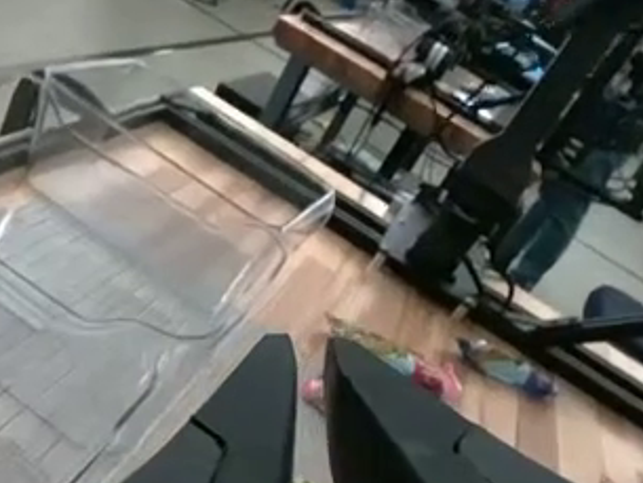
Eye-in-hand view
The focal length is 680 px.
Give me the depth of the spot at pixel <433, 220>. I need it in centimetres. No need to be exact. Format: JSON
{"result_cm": 80}
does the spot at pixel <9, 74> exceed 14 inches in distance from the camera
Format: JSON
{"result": true}
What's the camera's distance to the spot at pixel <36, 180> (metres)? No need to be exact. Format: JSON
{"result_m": 0.58}
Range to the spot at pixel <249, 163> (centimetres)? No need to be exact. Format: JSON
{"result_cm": 82}
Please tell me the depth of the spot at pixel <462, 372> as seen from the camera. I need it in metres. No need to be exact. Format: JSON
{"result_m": 0.68}
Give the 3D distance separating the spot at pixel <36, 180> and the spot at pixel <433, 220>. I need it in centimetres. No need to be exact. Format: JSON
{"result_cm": 44}
